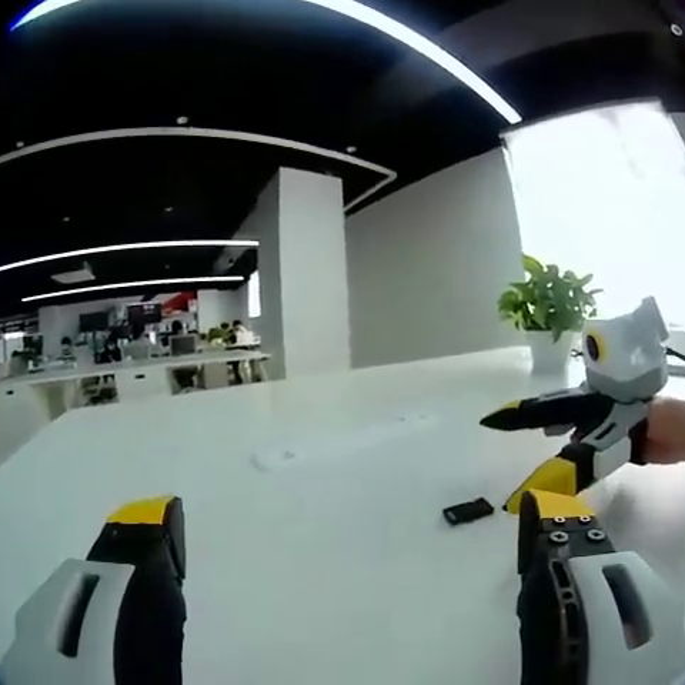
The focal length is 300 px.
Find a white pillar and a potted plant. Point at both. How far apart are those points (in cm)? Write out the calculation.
White pillar: at (296, 220), depth: about 269.1 cm
Potted plant: at (550, 306), depth: about 71.3 cm
Gap in the image plane: about 157.8 cm
Depth gap = 269.1 - 71.3 = 197.8 cm
Distance = sqrt(gap in the image plane^2 + depth gap^2) = sqrt(157.8^2 + 197.8^2) = 253.0 cm
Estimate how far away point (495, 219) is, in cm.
212.1
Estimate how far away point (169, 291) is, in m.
4.757
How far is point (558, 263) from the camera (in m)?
1.773
